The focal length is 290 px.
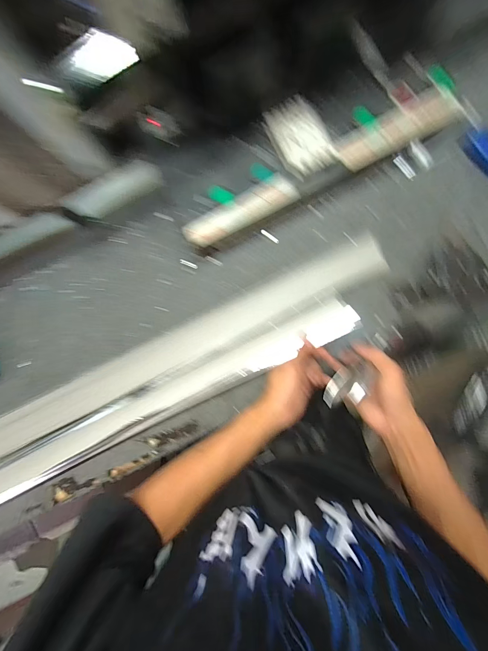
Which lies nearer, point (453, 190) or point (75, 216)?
point (75, 216)

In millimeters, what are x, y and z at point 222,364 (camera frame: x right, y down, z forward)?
(-37, 67, 510)

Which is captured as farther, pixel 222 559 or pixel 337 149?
pixel 337 149

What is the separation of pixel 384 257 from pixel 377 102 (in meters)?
0.227

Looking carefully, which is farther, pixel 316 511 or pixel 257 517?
pixel 257 517

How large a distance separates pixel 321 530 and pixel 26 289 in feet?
1.878

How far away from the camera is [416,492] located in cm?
36.4

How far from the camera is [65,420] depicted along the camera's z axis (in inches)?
21.53

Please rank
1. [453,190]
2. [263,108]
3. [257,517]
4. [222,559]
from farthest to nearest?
[453,190], [263,108], [257,517], [222,559]

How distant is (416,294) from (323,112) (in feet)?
1.081

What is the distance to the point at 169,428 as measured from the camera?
532 mm

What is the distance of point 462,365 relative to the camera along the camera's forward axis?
4.789ft

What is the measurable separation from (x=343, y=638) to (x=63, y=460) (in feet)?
1.635

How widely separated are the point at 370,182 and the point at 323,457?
0.453 metres

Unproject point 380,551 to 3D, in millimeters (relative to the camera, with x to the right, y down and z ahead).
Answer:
(103, 171, 221)

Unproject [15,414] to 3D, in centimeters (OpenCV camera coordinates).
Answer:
(-42.3, 16.5, 54.2)

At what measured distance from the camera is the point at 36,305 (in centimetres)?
51.7

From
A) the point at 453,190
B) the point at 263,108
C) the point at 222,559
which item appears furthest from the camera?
the point at 453,190

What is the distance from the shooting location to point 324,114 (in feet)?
1.373

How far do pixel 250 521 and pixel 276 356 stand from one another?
0.238 m

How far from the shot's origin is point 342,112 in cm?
42.2

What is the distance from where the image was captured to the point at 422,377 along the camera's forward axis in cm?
144.8

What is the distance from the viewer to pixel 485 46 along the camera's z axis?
18.40 inches
